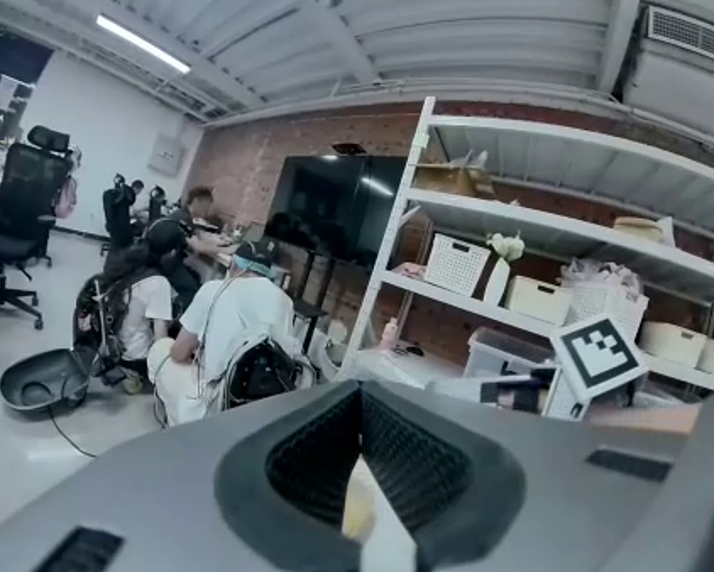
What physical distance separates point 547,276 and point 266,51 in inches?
132.04

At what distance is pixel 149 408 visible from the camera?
106.1 centimetres

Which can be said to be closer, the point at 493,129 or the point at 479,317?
the point at 493,129

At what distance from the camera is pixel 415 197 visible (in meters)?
1.17

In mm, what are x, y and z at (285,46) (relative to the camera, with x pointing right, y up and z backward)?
(-734, 2436, -1904)

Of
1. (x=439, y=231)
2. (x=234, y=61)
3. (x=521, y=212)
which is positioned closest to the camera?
(x=521, y=212)

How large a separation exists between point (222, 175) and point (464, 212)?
3.41 meters

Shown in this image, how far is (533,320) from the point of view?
891 mm

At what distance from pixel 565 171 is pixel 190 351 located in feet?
6.73

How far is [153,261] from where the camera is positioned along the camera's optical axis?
1.03 metres

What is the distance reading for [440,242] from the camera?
110.3 centimetres

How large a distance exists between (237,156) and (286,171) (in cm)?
179.8

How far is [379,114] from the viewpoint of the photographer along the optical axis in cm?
204.4

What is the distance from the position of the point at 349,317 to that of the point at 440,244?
1.10 m

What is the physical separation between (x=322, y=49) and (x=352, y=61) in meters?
0.45

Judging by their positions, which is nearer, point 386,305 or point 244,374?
point 244,374

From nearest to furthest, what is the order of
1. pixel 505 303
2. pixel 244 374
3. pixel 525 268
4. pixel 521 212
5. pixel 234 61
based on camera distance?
pixel 244 374
pixel 521 212
pixel 505 303
pixel 525 268
pixel 234 61

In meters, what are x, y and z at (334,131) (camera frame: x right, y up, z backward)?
(-0.226, 1.552, -2.278)

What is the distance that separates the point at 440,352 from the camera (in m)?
1.66

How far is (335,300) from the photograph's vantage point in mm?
2091

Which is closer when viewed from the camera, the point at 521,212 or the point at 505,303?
the point at 521,212

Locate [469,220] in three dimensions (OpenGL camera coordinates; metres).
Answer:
(0.599, 0.337, -1.265)

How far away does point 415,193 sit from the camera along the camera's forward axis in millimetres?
1165
